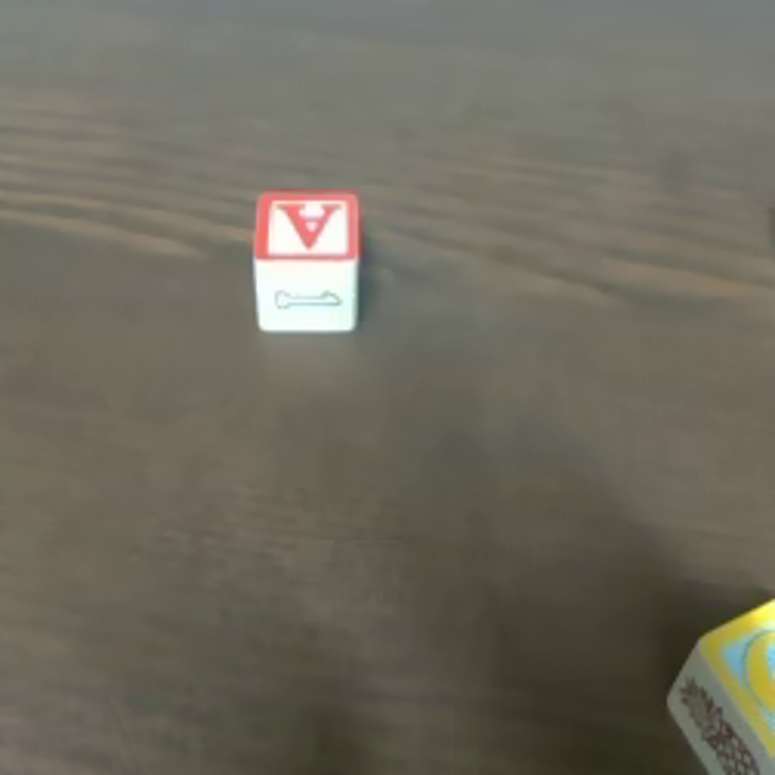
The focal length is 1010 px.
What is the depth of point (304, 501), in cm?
26.4
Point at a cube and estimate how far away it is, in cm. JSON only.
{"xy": [304, 223], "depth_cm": 29.8}
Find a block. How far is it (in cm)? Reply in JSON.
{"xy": [770, 699], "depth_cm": 20.2}
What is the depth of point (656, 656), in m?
0.238
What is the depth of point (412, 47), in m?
0.427
